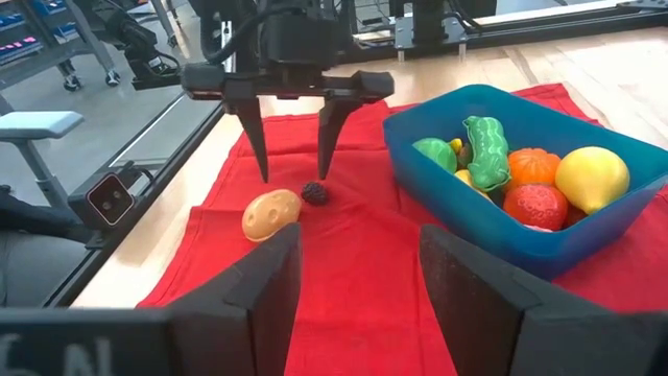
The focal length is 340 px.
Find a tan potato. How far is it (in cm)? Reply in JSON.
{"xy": [272, 210], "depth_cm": 31.6}
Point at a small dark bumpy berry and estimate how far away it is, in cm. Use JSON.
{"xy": [314, 192], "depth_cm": 35.2}
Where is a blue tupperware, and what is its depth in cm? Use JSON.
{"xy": [546, 252], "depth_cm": 19.9}
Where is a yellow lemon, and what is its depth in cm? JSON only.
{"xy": [592, 179], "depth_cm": 22.7}
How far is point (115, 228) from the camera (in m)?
0.357
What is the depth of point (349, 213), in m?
0.325
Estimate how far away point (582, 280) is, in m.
0.231
